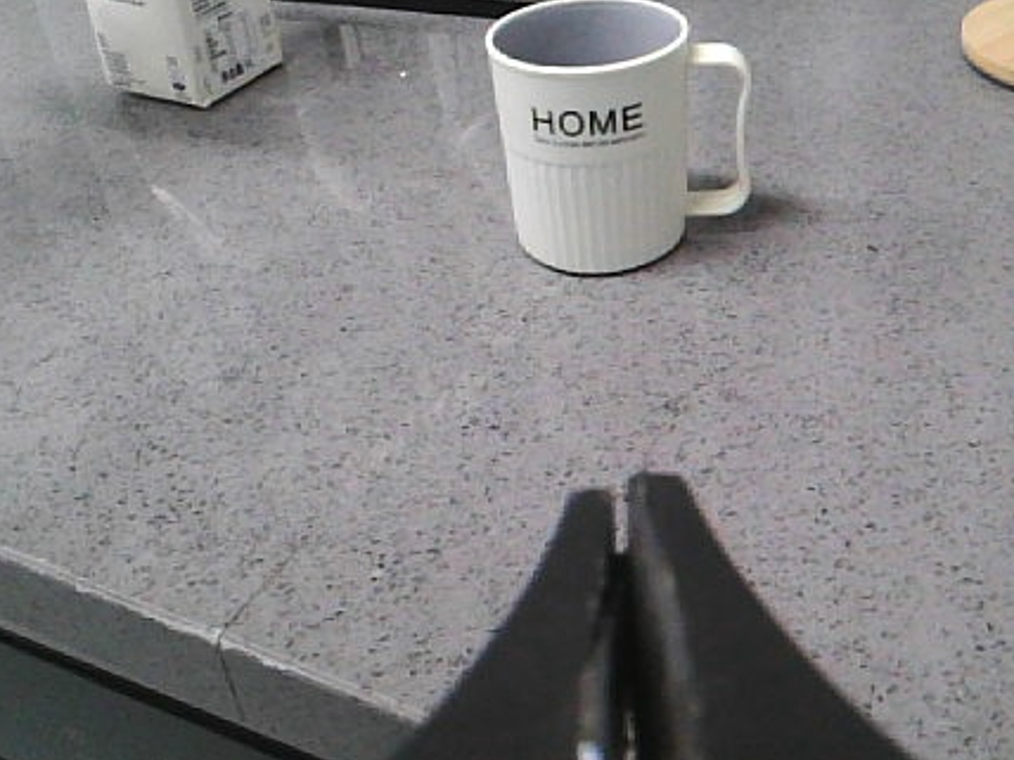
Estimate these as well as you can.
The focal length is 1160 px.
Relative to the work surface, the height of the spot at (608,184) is 4.8 cm.
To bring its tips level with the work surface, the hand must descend 16.8 cm.
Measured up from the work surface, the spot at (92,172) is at 0.0 cm.
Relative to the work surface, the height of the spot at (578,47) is 8.1 cm.
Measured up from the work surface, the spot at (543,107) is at 8.3 cm.
